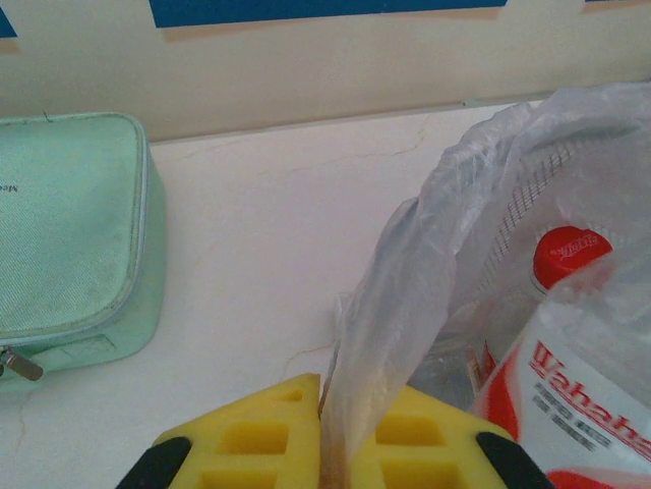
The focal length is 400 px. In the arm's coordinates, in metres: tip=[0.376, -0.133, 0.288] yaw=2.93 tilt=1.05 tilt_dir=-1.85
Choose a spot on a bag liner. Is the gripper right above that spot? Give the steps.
Bag liner: pixel (407, 306)
Where the gripper would land: (332, 392)
Error right in the image ≈ 0.012 m
Error up in the image ≈ 0.011 m
Image right, in the arm's axes = (cos(yaw), sin(yaw)) = (cos(2.93), sin(2.93)) = (-0.978, 0.210)
Image up, in the arm's axes = (-sin(yaw), cos(yaw)) = (-0.210, -0.978)
Move = error right * image right + error up * image up = 0.012 * (-0.978, 0.210) + 0.011 * (-0.210, -0.978) = (-0.014, -0.008) m
Goal = tip + move = (0.376, -0.133) + (-0.014, -0.008) = (0.362, -0.141) m
Distance to move = sqrt((-0.014)^2 + (-0.008)^2) = 0.016 m
Lined up (within 0.02 m)? 0.016 < 0.02, so yes
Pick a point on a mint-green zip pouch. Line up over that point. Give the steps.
Mint-green zip pouch: pixel (62, 234)
Where the gripper would land: (332, 392)
Error right in the image ≈ -0.192 m
Error up in the image ≈ 0.158 m
Image right, in the arm's axes = (cos(yaw), sin(yaw)) = (cos(2.93), sin(2.93)) = (-0.978, 0.210)
Image up, in the arm's axes = (-sin(yaw), cos(yaw)) = (-0.210, -0.978)
Move = error right * image right + error up * image up = -0.192 * (-0.978, 0.210) + 0.158 * (-0.210, -0.978) = (0.155, -0.195) m
Goal = tip + move = (0.376, -0.133) + (0.155, -0.195) = (0.531, -0.328) m
Distance to move = sqrt(0.155^2 + (-0.195)^2) = 0.249 m
Lined up before moving (within 0.02 m)? 0.249 >= 0.02, so no
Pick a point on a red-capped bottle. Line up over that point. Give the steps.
Red-capped bottle: pixel (568, 254)
Where the gripper would land: (332, 392)
Error right in the image ≈ 0.106 m
Error up in the image ≈ 0.067 m
Image right, in the arm's axes = (cos(yaw), sin(yaw)) = (cos(2.93), sin(2.93)) = (-0.978, 0.210)
Image up, in the arm's axes = (-sin(yaw), cos(yaw)) = (-0.210, -0.978)
Move = error right * image right + error up * image up = 0.106 * (-0.978, 0.210) + 0.067 * (-0.210, -0.978) = (-0.118, -0.043) m
Goal = tip + move = (0.376, -0.133) + (-0.118, -0.043) = (0.258, -0.176) m
Distance to move = sqrt((-0.118)^2 + (-0.043)^2) = 0.126 m
Lined up before moving (within 0.02 m)? 0.126 >= 0.02, so no
